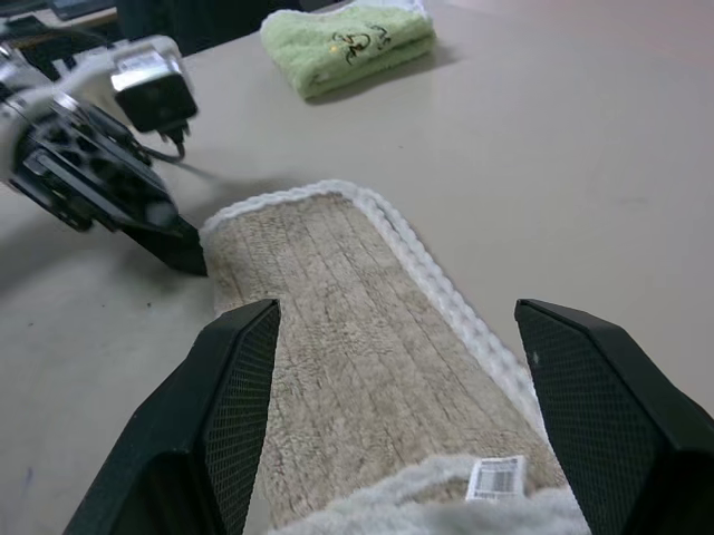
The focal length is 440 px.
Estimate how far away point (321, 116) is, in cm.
38.8
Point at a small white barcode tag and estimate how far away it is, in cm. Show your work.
Position in the image: (495, 476)
Endpoints: (494, 457), (496, 499)
Apparent size = √((496 − 494)² + (499 − 457)²) = 42 px
Actual size ≈ 1.3 cm
Distance from the camera = focal length × actual size ÷ apparent size = 440 × 1.3 ÷ 42 = 13.6 cm
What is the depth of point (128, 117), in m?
0.26
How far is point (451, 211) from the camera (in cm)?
26.5
